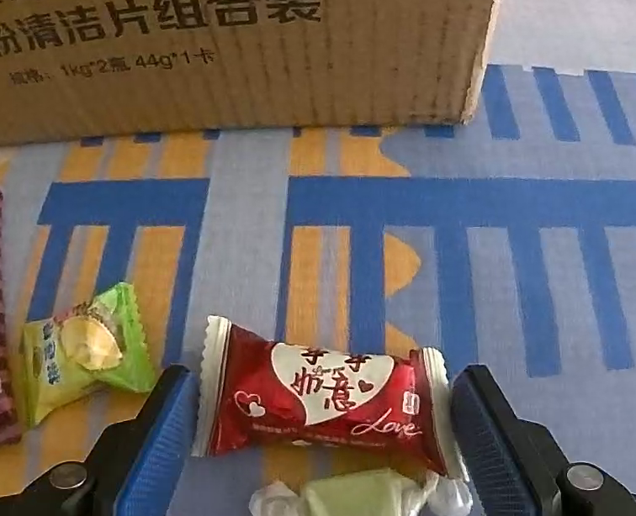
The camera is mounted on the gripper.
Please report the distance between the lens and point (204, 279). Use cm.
Roughly 15 centimetres.
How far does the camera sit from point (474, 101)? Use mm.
I'd say 153 millimetres.
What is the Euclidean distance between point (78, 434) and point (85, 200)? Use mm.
approx 78 millimetres
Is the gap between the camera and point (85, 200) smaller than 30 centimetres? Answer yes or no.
yes
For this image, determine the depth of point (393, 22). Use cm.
Approximately 12 centimetres.
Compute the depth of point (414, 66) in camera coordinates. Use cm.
About 14 centimetres from the camera.
